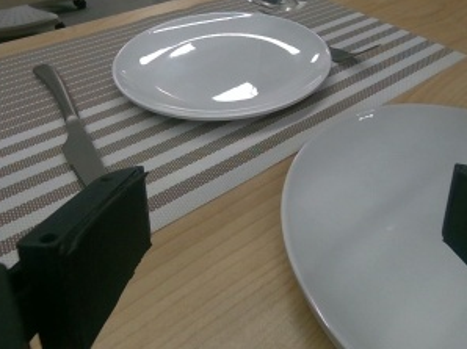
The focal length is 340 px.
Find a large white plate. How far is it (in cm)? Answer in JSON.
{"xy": [217, 66], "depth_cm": 33.1}
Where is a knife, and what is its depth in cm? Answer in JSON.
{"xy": [79, 149], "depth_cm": 24.4}
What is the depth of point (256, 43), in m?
0.364
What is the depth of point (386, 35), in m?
0.389
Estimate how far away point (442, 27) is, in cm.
40.5
